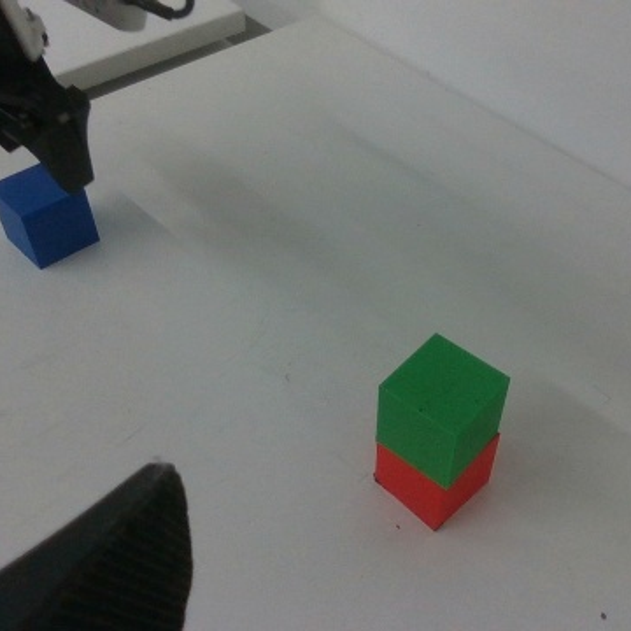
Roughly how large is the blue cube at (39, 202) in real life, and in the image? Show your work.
Real size ~ 7.0 cm
Edge pixels: (24, 171), (67, 256)
Size in pixels = sqrt((67 - 24)**2 + (256 - 171)**2) = 95 px
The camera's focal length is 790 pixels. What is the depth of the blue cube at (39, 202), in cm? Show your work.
Distance = focal length * real size / size in pixels = 790 * 7.0 / 95 = 58.2 cm
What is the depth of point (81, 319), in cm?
56.7
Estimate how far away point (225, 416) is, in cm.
51.4
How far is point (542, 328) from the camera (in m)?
0.584
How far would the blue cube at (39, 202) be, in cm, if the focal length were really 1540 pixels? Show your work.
Distance = focal length * real size / size in pixels = 1540 * 7.0 / 95 = 113.5 cm
